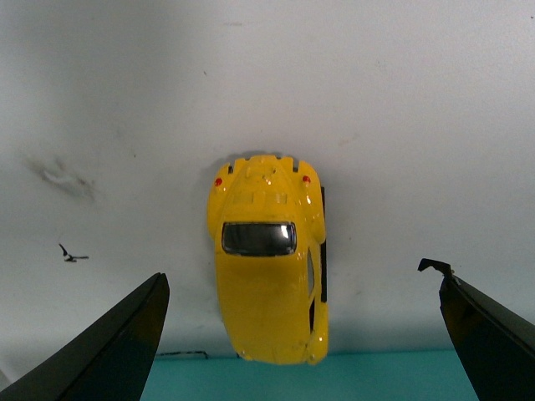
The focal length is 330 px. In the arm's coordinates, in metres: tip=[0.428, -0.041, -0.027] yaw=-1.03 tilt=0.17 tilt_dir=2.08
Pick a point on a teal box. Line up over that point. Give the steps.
Teal box: at (376, 378)
Spot straight below the gripper: (299, 252)
Error right in the image ~ 0.044 m
Error up in the image ~ -0.088 m
Image right, in the arm's axes = (cos(yaw), sin(yaw)) = (cos(-1.03), sin(-1.03)) = (0.515, -0.857)
Image up, in the arm's axes = (-sin(yaw), cos(yaw)) = (0.857, 0.515)
Move = error right * image right + error up * image up = 0.044 * (0.515, -0.857) + (-0.088) * (0.857, 0.515) = (-0.053, -0.083) m
New position = tip + move = (0.428, -0.041) + (-0.053, -0.083) = (0.375, -0.124) m
Distance to move = sqrt((-0.053)**2 + (-0.083)**2) = 0.098 m
Lined up already (within 0.02 m)? 0.098 >= 0.02, so no
